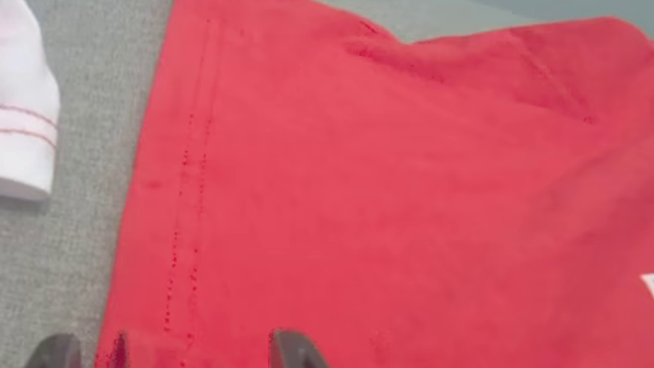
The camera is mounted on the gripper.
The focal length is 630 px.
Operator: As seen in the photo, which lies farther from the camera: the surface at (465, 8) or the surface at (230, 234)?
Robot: surface at (465, 8)
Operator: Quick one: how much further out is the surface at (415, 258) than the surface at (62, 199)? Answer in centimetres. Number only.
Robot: 2.1
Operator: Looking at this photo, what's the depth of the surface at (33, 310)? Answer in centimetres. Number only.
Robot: 11.5
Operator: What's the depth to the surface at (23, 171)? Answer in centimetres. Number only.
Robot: 12.6
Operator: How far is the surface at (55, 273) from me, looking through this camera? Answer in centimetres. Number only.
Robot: 12.3
